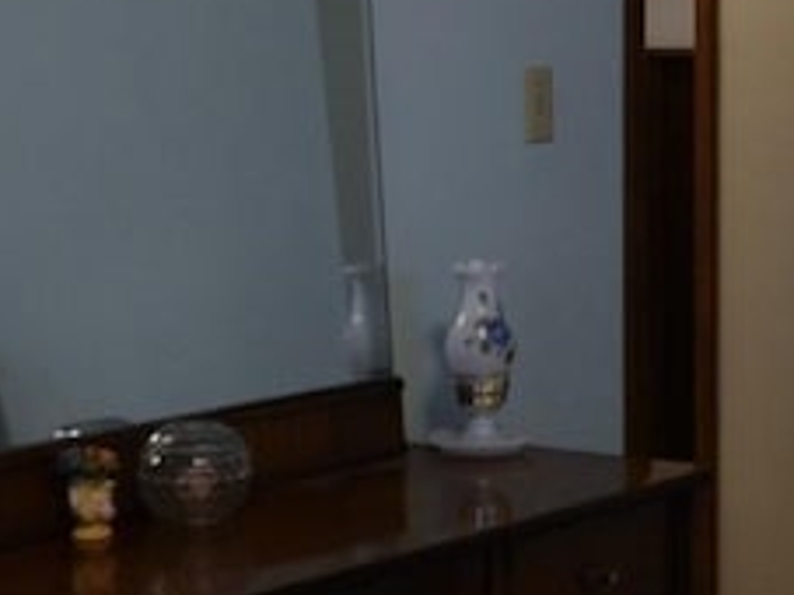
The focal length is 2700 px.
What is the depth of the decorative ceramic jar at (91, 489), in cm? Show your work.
Endpoints: (91, 423), (97, 554)
Physical size: about 15.6 cm
Apparent size = sqrt((97 - 91)^2 + (554 - 423)^2) = 131 px
Distance from the camera = focal length * physical size / apparent size = 2700 * 15.6 / 131 = 321.5 cm
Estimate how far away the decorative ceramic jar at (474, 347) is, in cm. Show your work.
Endpoints: (474, 262), (474, 455)
Physical size: about 27.4 cm
Apparent size = 455 - 262 = 193 px
Distance from the camera = focal length * physical size / apparent size = 2700 * 27.4 / 193 = 383.3 cm
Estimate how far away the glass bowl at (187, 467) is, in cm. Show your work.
Endpoints: (136, 473), (253, 473)
Physical size: about 14.2 cm
Apparent size = 253 - 136 = 117 px
Distance from the camera = focal length * physical size / apparent size = 2700 * 14.2 / 117 = 327.7 cm
